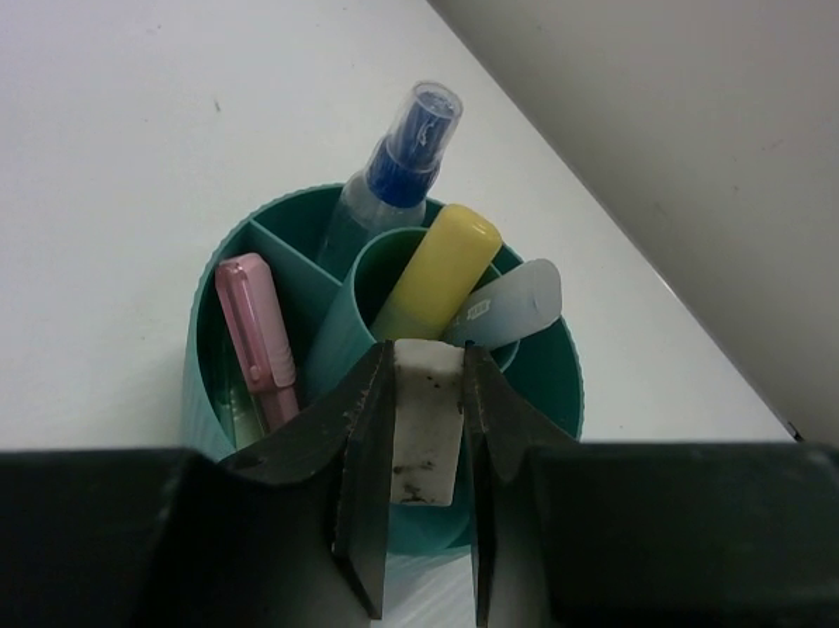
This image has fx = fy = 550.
- Would a coin placed midway between the teal-green cup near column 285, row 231 and the yellow marker near column 460, row 242 be on the left of the yellow marker near column 460, row 242 in the photo?
A) no
B) yes
- B
- Suppose the yellow marker near column 460, row 242 was accidentally set down in the teal-green cup's spot. To return it, should it go left or right in this view?
A) right
B) left
- A
- Would pulling the pink marker near column 245, row 287 to the left bring it closer to the centre of the photo?
A) no
B) yes
- A
